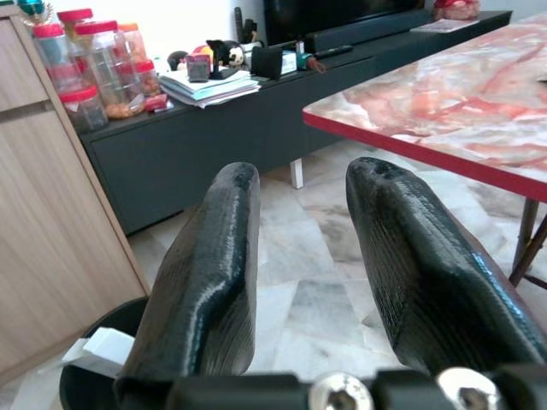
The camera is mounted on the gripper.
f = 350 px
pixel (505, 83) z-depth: 18 inches
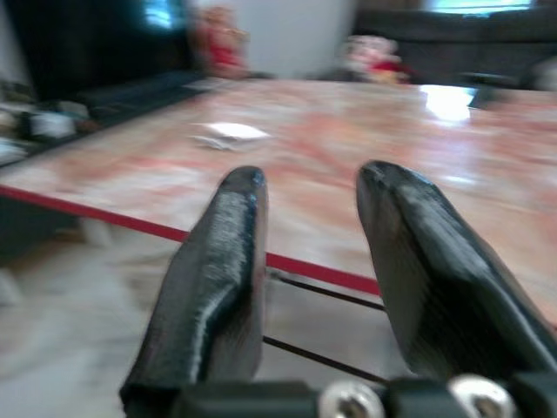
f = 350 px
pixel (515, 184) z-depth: 16 inches
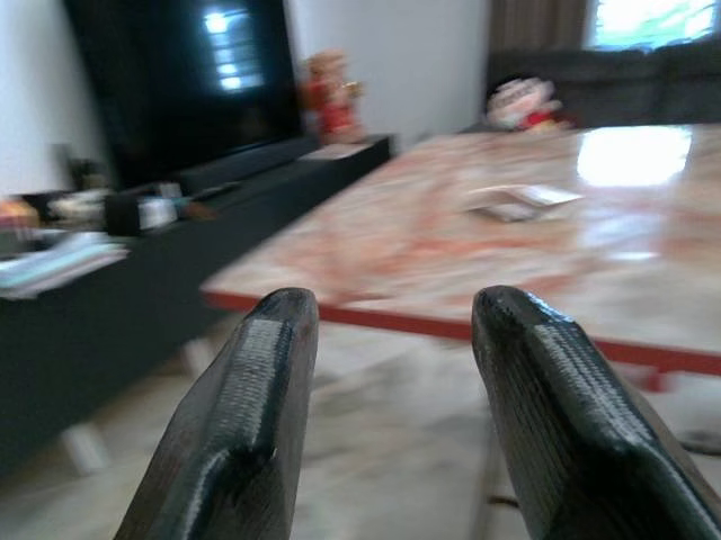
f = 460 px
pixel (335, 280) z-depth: 16 inches
